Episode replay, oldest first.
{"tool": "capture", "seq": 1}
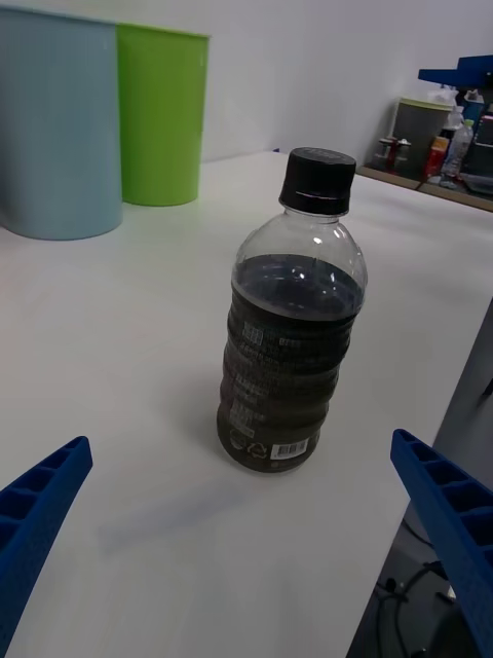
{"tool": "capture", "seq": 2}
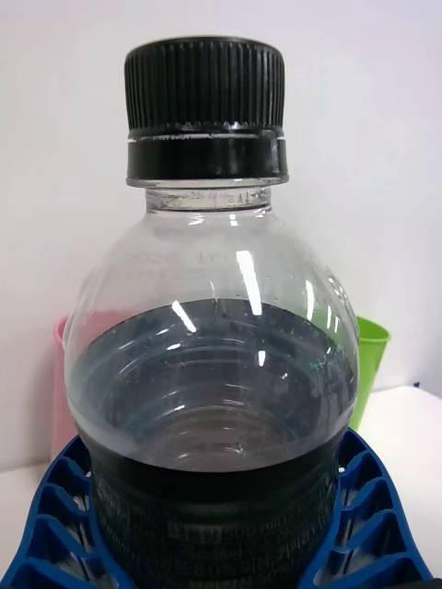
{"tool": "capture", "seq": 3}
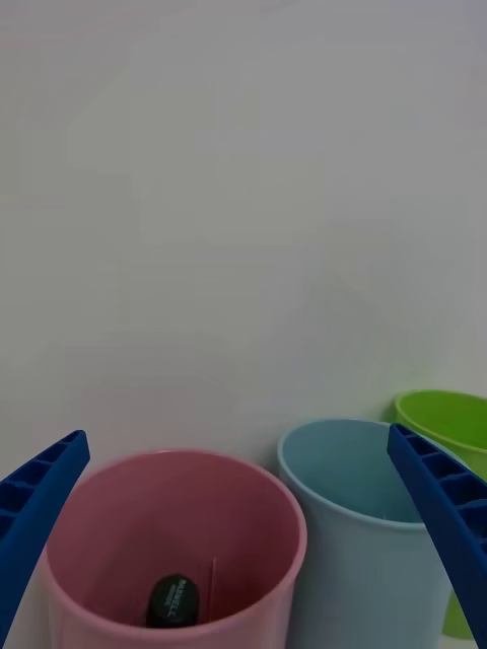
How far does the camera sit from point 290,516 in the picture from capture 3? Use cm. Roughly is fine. About 28 cm
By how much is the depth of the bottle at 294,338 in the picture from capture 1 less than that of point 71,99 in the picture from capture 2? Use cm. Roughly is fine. 19 cm
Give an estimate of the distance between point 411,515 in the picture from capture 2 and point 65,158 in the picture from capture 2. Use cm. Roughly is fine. About 65 cm
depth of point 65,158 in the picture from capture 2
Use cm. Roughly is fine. About 40 cm
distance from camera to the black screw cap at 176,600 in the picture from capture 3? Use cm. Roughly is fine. About 28 cm
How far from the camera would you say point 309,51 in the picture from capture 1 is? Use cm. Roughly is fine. About 98 cm
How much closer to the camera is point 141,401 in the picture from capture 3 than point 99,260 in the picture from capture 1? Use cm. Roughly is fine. 12 cm
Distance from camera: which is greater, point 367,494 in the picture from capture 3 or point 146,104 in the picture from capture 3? Point 367,494 in the picture from capture 3
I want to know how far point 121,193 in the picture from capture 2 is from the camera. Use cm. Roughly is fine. About 44 cm
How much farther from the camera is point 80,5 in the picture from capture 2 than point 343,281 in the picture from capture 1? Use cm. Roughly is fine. 18 cm
